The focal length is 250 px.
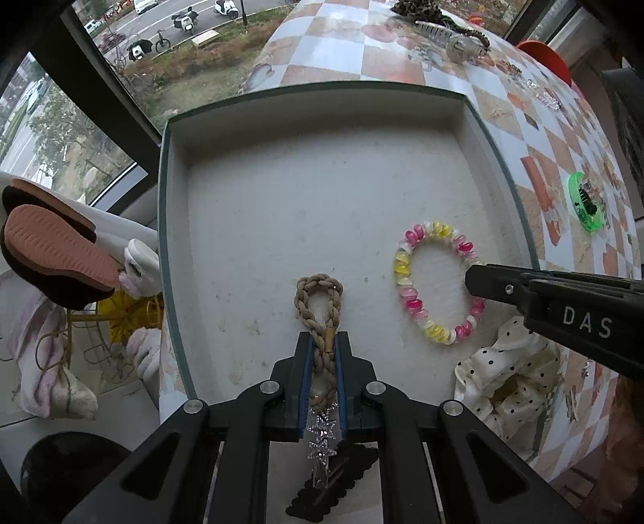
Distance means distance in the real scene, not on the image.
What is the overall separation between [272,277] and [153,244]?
66.3 centimetres

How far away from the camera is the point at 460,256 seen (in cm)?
14.2

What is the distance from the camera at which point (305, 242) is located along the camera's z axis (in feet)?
0.45

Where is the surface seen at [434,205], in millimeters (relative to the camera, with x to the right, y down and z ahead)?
(71, -45, 146)

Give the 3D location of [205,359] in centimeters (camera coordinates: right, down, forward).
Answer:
(-6.5, 4.6, 12.0)

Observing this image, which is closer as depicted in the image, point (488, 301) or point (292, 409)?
point (292, 409)

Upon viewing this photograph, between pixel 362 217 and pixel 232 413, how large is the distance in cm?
11.9

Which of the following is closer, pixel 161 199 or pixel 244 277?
pixel 161 199

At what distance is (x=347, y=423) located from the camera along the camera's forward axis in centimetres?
6.4

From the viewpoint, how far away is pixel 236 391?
124mm

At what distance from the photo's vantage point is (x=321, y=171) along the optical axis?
142 mm

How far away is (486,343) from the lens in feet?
0.45

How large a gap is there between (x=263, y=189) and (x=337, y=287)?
72 millimetres

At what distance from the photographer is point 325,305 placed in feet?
0.43

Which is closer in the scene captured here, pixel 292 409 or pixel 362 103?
pixel 292 409

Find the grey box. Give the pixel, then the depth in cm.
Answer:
[322, 194], 14.0 cm

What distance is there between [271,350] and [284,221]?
0.237 ft

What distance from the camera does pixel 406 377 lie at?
0.13 meters

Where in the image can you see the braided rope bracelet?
[320,306]
